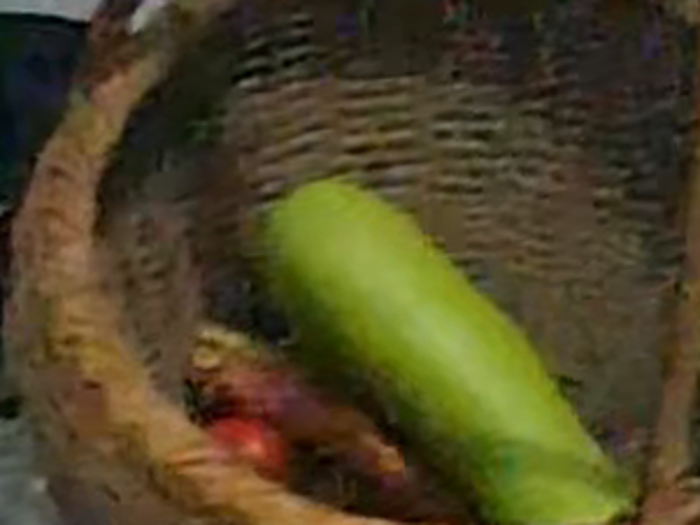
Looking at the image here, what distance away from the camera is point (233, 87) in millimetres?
904

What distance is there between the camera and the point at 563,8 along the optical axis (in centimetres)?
86.0

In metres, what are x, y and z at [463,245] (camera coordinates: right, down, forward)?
(0.064, -0.010, 0.969)

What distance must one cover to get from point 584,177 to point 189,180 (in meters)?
0.213

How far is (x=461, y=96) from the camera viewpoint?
2.972 feet

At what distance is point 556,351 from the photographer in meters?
0.998

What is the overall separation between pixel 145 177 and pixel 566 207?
0.228 metres

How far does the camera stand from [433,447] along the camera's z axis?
0.856m

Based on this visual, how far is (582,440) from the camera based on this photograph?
0.849 m

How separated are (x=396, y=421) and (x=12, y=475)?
23.8 centimetres

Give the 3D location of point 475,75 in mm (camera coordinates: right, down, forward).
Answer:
(66, -98, 896)

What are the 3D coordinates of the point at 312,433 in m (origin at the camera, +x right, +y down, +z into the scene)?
(-0.018, 0.085, 0.872)

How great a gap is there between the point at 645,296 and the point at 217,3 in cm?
29.7

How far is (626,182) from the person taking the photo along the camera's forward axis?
930 mm

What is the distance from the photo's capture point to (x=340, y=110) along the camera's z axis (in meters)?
0.914

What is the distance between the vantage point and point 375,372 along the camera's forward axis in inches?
33.93
